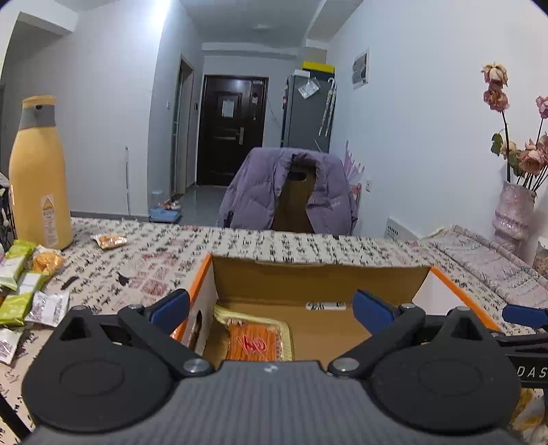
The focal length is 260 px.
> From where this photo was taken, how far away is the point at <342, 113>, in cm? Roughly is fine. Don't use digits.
Two hundred forty-five centimetres
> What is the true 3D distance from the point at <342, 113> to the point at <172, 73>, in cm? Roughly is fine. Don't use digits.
Two hundred eight centimetres
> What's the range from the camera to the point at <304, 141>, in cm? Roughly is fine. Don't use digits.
Two hundred eighty-nine centimetres
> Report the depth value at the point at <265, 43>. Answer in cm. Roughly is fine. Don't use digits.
Three hundred fifty-two centimetres
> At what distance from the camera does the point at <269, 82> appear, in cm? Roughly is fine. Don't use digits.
Four hundred nine centimetres
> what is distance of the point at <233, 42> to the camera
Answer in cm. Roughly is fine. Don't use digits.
Three hundred fifty-four centimetres
